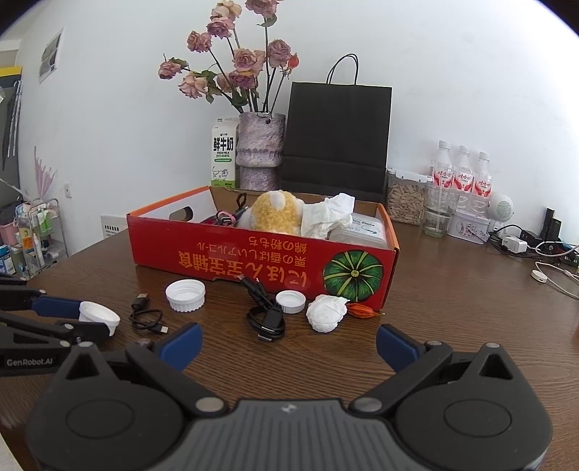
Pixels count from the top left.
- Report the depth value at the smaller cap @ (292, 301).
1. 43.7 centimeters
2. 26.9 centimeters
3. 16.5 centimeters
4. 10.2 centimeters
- 2. 26.9 centimeters
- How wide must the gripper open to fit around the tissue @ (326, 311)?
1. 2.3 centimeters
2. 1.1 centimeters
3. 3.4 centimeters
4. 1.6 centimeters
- 3. 3.4 centimeters
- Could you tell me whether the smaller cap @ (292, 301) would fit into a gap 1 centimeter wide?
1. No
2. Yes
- 1. No
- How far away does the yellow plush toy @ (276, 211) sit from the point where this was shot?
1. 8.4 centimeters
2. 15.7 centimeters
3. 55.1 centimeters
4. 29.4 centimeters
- 4. 29.4 centimeters
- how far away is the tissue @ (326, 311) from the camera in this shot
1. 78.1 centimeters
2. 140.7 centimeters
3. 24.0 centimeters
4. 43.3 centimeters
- 3. 24.0 centimeters
